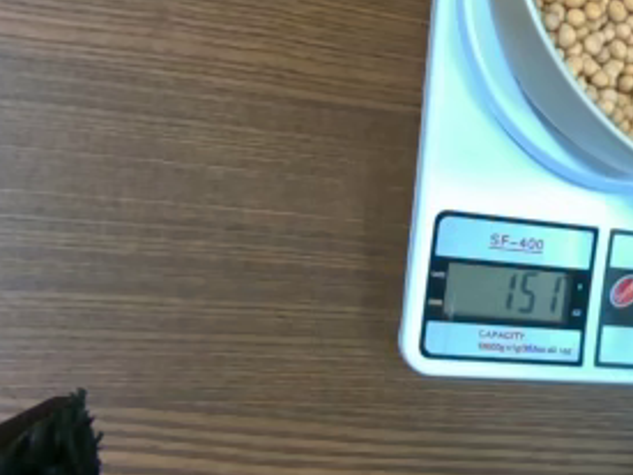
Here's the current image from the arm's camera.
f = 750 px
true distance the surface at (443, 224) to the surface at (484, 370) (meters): 0.058
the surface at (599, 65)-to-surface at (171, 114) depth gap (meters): 0.042
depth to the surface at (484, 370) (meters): 0.283
